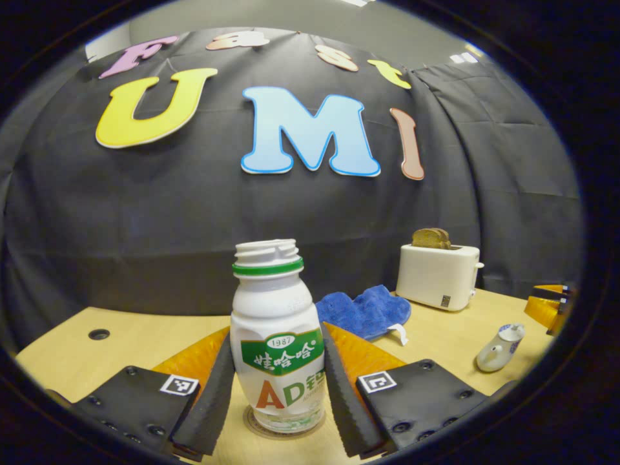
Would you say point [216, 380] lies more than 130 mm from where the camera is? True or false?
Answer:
False.
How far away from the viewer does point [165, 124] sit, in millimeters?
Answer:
335
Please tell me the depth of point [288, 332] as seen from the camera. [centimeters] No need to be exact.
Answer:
9
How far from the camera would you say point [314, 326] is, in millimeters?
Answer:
98
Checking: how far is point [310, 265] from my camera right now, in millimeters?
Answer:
484
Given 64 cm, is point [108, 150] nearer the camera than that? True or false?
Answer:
True.
